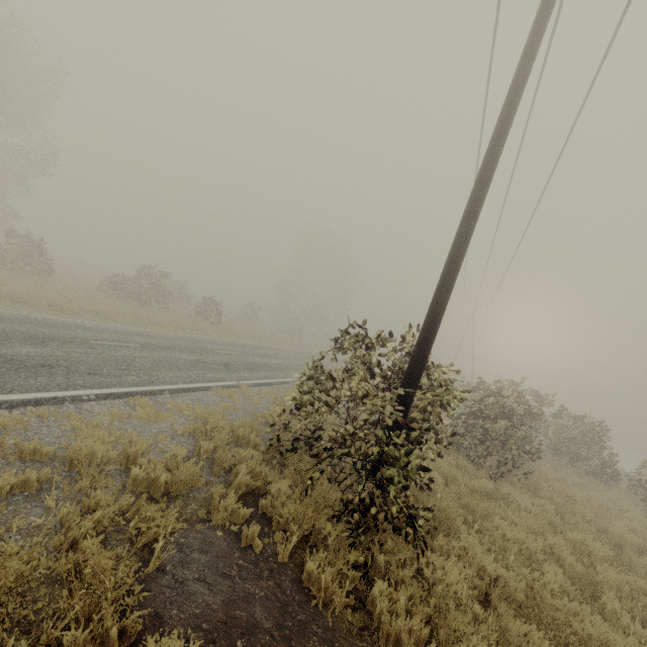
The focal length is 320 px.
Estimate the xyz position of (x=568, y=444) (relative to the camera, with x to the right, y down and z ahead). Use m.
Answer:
(12.73, 6.27, 16.80)

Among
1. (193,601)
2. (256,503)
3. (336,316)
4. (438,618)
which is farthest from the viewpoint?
(336,316)

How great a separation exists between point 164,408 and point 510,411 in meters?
10.8

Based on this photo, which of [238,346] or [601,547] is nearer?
[601,547]

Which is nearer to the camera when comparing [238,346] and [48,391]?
[48,391]

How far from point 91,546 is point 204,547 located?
143cm

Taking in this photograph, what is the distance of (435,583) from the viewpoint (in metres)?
5.03

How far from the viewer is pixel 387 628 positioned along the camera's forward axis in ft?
12.1

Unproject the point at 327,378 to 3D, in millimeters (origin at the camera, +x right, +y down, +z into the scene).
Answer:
(68, 1052, 6176)

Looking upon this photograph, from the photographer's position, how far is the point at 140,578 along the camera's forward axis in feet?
11.9

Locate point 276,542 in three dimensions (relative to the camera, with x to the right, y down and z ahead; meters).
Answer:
(-0.71, 3.30, 4.88)

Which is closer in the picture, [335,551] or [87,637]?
[87,637]

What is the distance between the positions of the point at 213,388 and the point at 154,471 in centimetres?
554

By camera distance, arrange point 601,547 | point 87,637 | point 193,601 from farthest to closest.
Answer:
point 601,547
point 193,601
point 87,637

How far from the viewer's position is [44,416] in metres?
5.61

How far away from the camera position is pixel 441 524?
20.7 feet

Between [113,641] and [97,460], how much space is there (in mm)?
2256

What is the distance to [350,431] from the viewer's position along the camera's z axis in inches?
191

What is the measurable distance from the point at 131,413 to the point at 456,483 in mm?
8590

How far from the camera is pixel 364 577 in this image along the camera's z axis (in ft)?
15.5

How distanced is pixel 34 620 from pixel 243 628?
1.91m

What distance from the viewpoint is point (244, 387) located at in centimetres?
1162
